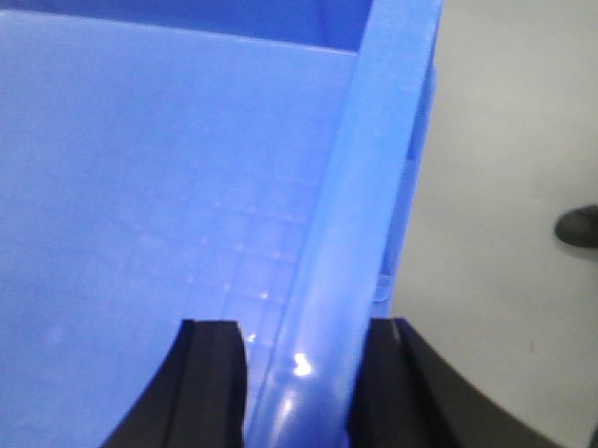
* **camera-to-point (332, 439) distance (m):** 0.113
* **extra depth of point (540, 302) over the blue bin at (144, 167) (m):** 0.872
* **less depth (point (288, 337) vs point (248, 364)):** point (288, 337)
* **point (403, 50) distance from viewpoint (m):** 0.141
* **lens-to-point (530, 189) distance (m):** 1.254
* **Distance (point (37, 368), point (403, 50)) (m):** 0.228
* **lens-to-point (37, 368) distance (m):** 0.258
